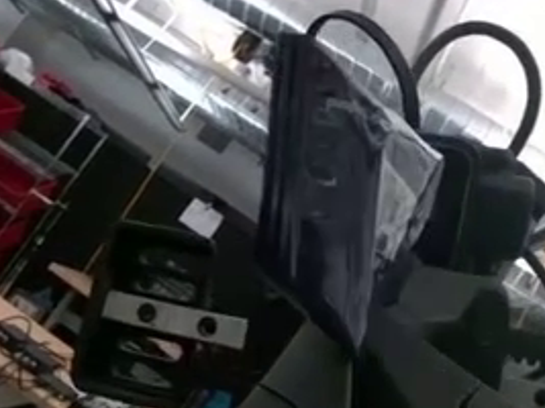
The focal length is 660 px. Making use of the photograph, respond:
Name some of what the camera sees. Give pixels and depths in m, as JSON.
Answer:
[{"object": "dark packet", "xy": [333, 200], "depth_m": 0.082}]

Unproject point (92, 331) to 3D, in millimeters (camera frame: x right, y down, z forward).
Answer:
(-57, 41, 212)

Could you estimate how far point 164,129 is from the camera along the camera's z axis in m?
5.266

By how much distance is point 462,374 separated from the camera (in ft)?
0.256

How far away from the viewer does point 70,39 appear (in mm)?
5370

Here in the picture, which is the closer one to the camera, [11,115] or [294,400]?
[294,400]

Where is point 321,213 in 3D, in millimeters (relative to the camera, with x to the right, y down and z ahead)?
(6, 1, 83)

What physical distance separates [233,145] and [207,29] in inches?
36.72

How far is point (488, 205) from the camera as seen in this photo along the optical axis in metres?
0.220

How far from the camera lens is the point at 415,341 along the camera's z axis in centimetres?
8.9

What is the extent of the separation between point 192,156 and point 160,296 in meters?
5.087

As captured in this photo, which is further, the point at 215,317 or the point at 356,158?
the point at 215,317

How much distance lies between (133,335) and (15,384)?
5.869ft

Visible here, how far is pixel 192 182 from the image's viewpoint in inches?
204.43

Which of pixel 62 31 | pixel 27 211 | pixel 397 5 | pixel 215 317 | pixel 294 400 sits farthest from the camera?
pixel 62 31

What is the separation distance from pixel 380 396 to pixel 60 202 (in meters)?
5.101

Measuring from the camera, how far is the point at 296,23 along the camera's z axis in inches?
165.28

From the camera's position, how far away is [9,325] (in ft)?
7.179
